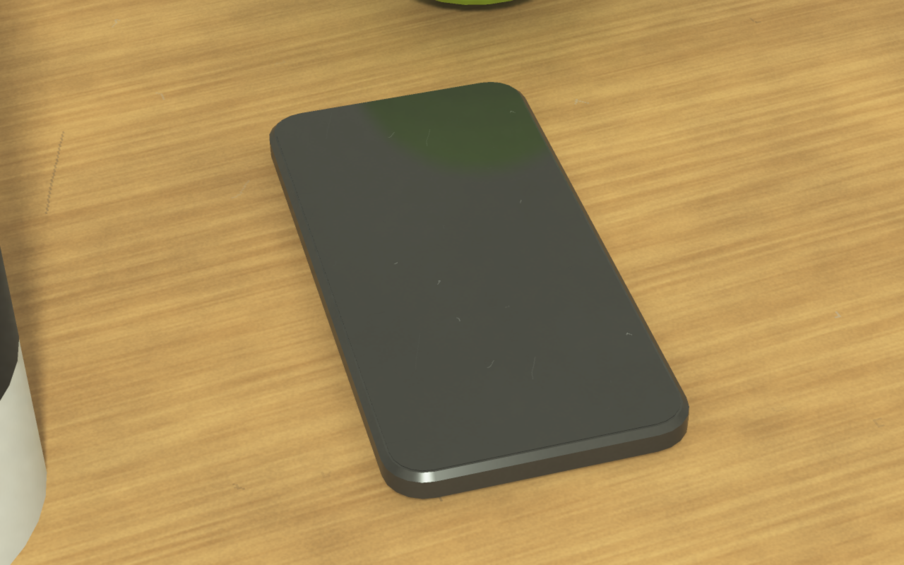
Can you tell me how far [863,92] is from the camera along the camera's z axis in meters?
0.57

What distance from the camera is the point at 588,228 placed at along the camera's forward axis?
509 mm

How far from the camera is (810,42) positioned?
0.59m

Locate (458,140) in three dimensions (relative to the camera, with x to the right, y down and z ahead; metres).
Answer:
(0.002, -0.038, 0.540)

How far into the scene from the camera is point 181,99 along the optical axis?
0.57m

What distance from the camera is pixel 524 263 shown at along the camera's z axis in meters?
0.50

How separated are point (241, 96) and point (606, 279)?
137mm

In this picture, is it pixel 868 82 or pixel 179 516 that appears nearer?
pixel 179 516

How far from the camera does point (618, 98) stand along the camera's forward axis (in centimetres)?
56.8

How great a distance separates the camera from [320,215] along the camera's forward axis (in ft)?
1.69

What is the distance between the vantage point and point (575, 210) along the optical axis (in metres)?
0.51

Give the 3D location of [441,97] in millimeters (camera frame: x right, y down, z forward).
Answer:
(-3, -51, 556)

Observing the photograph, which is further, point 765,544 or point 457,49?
point 457,49

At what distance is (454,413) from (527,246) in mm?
63

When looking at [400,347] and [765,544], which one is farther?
[400,347]

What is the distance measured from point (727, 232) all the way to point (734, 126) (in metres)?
0.05
